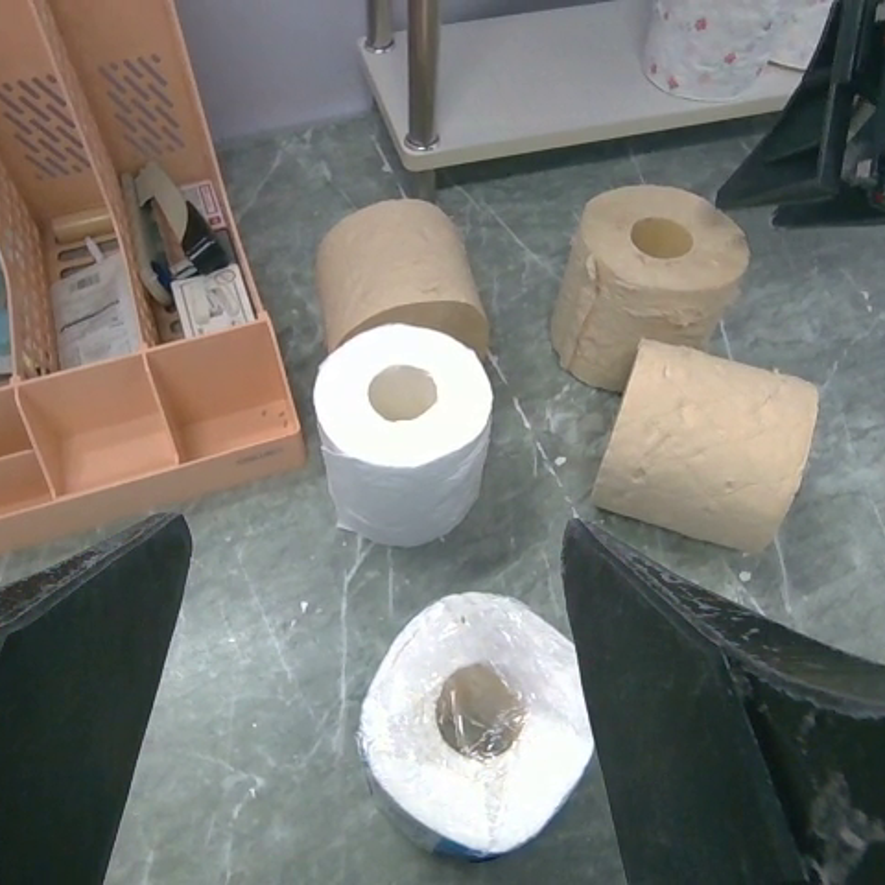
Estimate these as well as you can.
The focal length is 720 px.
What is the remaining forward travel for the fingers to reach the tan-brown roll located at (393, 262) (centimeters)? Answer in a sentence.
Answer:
Counting only the direction the gripper points, the tan-brown roll located at (393, 262) is ahead of the jaw tips by 32.3 centimeters.
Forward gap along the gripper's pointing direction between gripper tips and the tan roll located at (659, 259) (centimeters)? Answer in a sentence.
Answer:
The along-axis distance from the fingertips to the tan roll located at (659, 259) works out to 32.3 centimeters.
